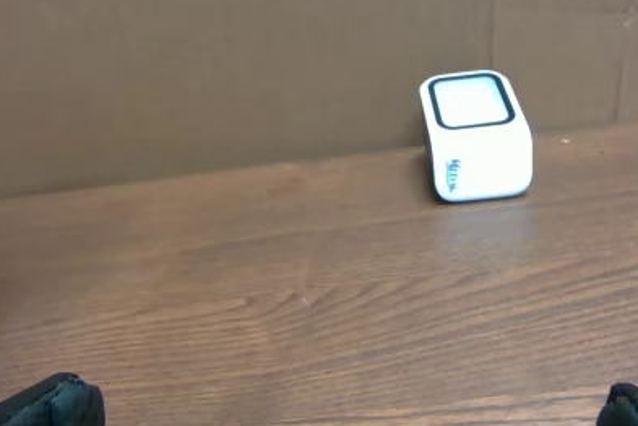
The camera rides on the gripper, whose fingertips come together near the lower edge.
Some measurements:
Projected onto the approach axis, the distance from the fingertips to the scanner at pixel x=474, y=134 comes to 38.6cm.
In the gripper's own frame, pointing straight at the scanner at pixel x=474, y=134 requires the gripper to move down.
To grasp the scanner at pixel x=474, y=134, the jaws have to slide right.
